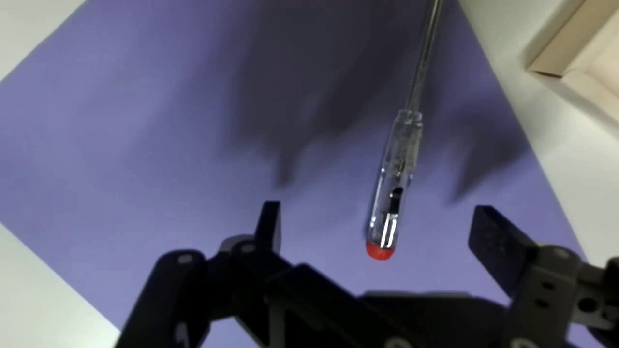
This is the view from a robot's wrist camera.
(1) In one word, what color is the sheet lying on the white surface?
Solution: Purple
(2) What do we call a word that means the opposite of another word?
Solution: An antonym
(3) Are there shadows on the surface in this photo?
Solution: Yes, dark shadows fall across the surface.
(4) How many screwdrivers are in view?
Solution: There is one screwdriver in view.
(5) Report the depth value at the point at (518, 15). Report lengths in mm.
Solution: About 155 mm
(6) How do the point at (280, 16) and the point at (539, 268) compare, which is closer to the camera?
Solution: The point at (539, 268)
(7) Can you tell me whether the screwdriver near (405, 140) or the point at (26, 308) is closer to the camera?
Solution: The screwdriver near (405, 140)
